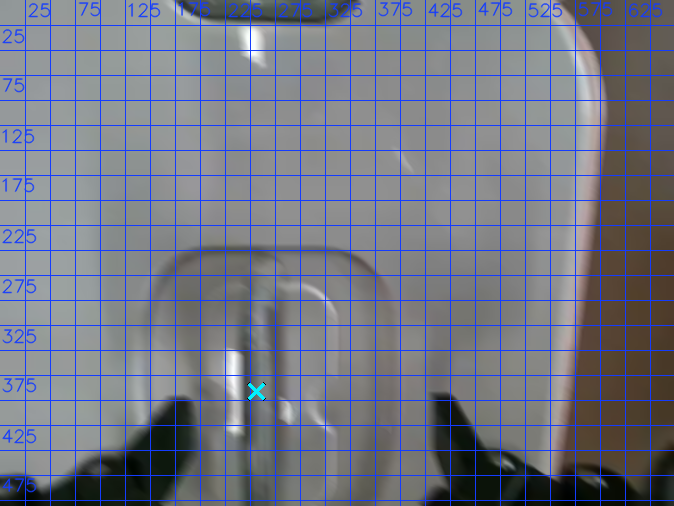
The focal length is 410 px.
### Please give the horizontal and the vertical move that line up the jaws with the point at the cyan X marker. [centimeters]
left by 2.3 centimeters; up by 0.1 centimeters

